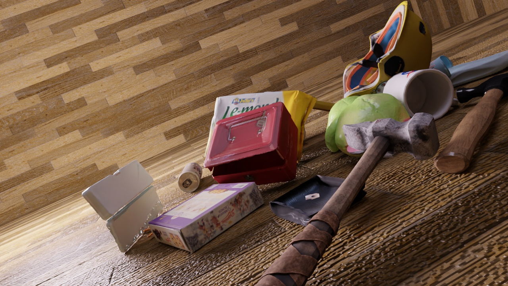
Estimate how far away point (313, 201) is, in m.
0.462
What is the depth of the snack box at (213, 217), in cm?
60.4
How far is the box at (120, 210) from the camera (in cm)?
72.5
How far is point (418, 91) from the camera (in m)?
0.633
